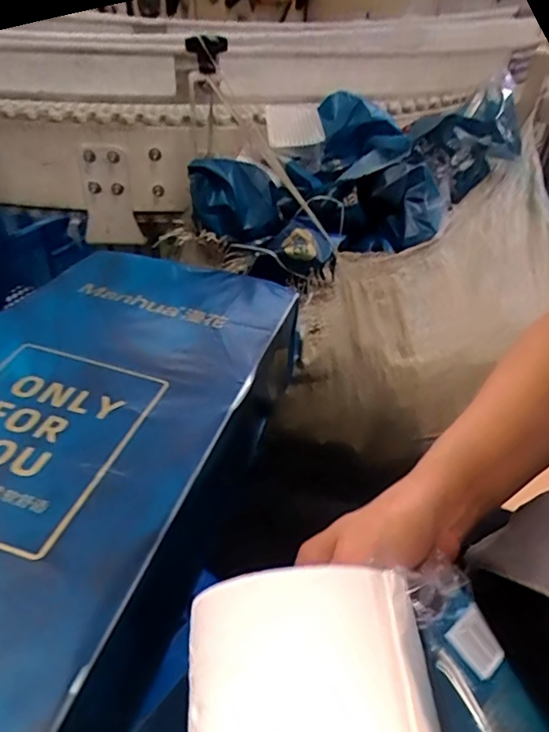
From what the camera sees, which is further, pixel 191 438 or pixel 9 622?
pixel 191 438

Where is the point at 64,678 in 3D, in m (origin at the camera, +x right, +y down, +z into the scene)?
(-0.091, 0.136, 0.223)

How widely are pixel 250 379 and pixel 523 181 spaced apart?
23.04 inches

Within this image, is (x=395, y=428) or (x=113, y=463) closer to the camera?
(x=113, y=463)

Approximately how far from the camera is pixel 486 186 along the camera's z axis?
728 mm

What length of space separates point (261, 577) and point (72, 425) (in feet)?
0.574

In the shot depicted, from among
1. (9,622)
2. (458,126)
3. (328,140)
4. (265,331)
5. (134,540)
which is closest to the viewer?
(9,622)

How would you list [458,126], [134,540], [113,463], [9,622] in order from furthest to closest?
[458,126] > [113,463] > [134,540] > [9,622]

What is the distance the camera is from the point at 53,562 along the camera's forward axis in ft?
0.864

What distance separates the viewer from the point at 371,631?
0.223 m

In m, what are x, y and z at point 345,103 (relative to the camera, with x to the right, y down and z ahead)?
(0.083, -0.305, 0.611)

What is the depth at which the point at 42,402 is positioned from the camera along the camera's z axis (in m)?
0.350

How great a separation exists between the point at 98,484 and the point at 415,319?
0.435 metres

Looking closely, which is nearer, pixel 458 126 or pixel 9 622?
pixel 9 622

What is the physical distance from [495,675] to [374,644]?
1.86 inches

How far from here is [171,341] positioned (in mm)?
417

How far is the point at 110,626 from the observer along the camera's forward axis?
24.2 centimetres

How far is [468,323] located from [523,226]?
0.182 m

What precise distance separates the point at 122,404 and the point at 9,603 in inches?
5.52

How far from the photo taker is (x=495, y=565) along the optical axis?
0.323 meters

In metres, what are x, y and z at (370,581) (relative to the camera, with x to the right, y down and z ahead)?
(0.044, 0.097, 0.235)

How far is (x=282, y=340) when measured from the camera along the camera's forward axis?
0.460 meters

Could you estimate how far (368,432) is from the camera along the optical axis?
0.634 m
